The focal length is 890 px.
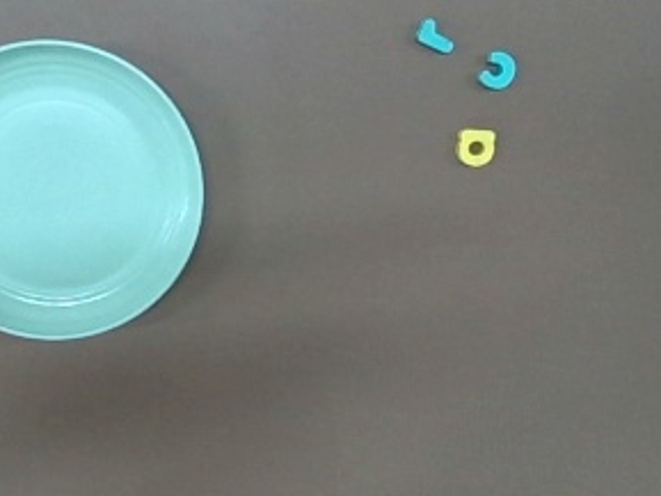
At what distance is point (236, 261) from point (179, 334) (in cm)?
6.6

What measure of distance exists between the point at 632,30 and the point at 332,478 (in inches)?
15.02

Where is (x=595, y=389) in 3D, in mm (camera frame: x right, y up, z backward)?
(193, -104, -692)

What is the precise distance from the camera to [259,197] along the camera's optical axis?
2.002 feet

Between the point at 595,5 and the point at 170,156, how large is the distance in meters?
0.307

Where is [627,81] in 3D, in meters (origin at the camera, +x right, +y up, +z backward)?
(0.203, 0.116, -0.643)

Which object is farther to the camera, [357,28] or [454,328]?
[454,328]

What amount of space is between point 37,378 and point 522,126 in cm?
38.2

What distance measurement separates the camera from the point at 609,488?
0.714 meters

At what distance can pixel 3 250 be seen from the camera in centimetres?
57.7

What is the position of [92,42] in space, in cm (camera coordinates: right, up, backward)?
(-15.7, 13.6, -56.5)

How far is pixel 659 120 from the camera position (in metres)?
0.653

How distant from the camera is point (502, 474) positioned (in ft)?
2.276

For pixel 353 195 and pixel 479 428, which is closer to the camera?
pixel 353 195

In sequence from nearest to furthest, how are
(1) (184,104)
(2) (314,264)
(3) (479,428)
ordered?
(1) (184,104)
(2) (314,264)
(3) (479,428)

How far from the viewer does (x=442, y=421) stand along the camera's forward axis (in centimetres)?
67.5

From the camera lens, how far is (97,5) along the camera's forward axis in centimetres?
56.1

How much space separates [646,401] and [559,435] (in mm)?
70

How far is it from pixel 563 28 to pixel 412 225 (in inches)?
6.61

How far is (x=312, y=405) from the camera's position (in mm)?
652

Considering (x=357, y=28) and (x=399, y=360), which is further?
(x=399, y=360)

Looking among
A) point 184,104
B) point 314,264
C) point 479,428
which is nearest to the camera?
point 184,104

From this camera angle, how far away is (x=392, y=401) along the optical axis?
663 mm
